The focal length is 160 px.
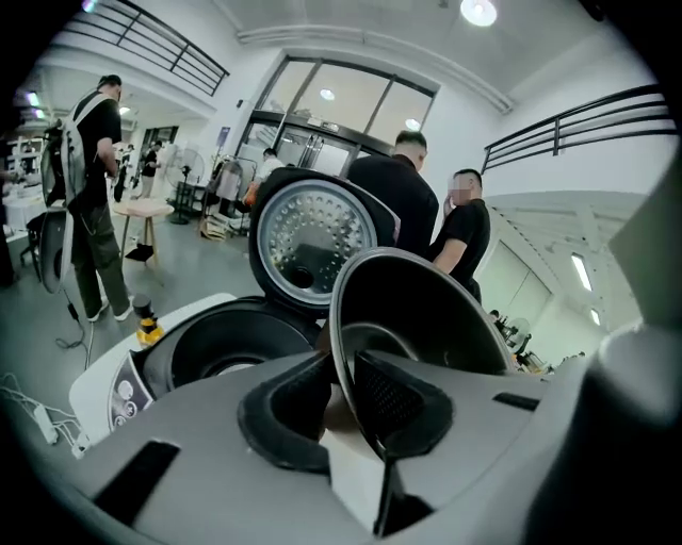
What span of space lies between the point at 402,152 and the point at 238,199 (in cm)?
345.4

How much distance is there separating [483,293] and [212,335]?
165.49 inches

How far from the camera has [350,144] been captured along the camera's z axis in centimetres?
256.0

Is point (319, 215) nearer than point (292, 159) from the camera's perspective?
Yes

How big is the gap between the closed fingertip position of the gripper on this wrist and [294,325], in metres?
0.236

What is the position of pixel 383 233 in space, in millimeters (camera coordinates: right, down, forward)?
(64, -61, 246)

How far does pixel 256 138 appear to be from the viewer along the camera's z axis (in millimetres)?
2629

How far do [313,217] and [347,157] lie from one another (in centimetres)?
316.0

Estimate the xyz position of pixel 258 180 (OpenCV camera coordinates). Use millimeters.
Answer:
(-1686, -1846, 2745)

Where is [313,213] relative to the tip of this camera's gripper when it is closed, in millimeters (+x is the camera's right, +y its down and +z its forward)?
(-58, -156, 157)

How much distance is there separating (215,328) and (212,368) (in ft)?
0.332

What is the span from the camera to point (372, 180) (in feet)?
1.944

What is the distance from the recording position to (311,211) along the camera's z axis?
0.267 m

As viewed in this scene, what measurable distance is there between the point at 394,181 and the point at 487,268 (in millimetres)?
3492

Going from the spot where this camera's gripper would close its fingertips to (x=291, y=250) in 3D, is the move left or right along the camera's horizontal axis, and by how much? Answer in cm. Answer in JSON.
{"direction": "left", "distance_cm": 10.7}

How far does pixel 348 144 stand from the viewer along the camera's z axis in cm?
256.1

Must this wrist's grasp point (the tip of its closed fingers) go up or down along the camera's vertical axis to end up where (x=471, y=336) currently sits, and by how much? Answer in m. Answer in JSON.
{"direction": "down", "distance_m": 0.026}

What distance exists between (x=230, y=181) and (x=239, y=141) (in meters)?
1.069

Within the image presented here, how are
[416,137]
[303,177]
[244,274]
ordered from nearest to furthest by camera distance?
[303,177] → [416,137] → [244,274]

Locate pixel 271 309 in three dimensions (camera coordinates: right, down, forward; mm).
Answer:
(-151, 78, 318)

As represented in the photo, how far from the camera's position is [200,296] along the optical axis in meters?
1.310

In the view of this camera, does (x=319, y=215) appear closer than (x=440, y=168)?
Yes

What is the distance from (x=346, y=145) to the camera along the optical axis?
257.1 centimetres

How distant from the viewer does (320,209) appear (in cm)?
26.2

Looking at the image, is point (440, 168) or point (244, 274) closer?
point (244, 274)

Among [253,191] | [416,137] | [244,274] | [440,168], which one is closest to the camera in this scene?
[416,137]

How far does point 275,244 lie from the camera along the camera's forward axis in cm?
29.9
